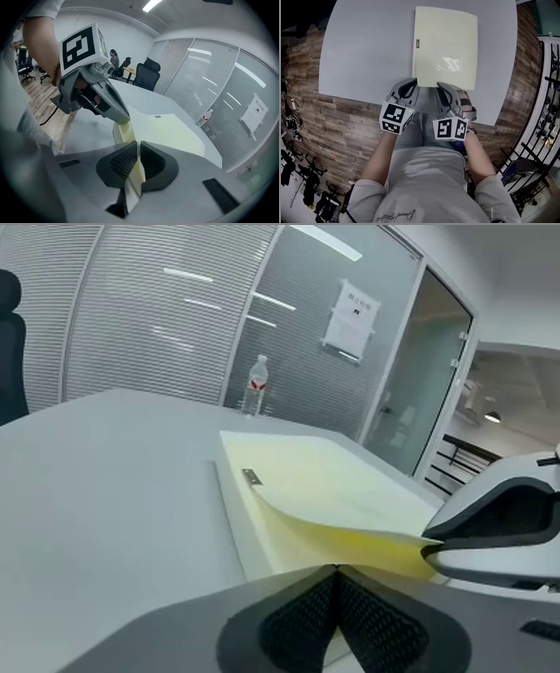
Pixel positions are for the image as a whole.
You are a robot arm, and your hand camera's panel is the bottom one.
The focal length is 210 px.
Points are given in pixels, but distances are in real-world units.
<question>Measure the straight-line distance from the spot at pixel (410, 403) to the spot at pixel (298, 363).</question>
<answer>It's about 117 centimetres.</answer>
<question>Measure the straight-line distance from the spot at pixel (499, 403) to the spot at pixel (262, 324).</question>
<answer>It's about 470 centimetres.</answer>
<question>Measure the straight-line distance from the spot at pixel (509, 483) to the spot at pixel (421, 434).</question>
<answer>It's about 219 centimetres.</answer>
